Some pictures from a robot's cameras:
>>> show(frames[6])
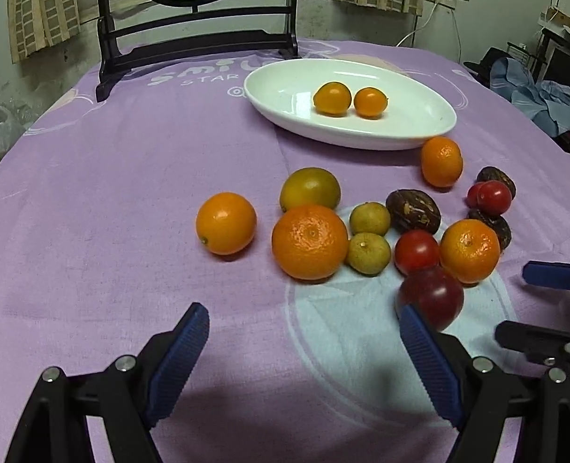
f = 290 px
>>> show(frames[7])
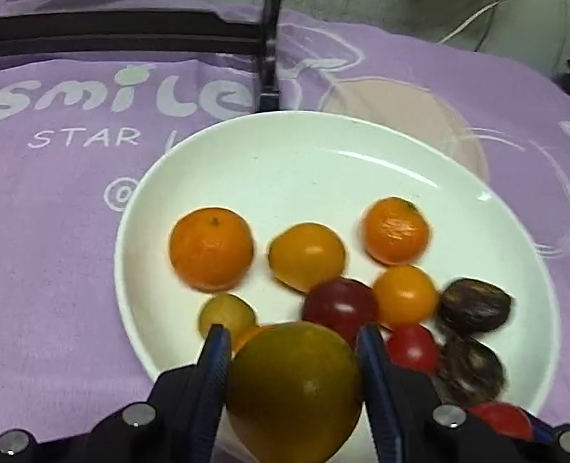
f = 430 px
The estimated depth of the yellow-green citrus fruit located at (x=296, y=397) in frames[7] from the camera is four inches.
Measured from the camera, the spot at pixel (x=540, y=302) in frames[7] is nine inches away.
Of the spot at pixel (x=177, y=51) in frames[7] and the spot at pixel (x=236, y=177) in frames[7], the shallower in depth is the spot at pixel (x=236, y=177) in frames[7].
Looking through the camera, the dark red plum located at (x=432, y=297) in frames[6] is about five inches away.
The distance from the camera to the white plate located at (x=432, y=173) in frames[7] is twelve inches.
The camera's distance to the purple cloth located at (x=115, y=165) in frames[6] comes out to nine inches.
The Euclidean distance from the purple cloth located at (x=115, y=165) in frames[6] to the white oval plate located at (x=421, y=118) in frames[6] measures fourteen inches.
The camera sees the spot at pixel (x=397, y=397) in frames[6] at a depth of five inches.
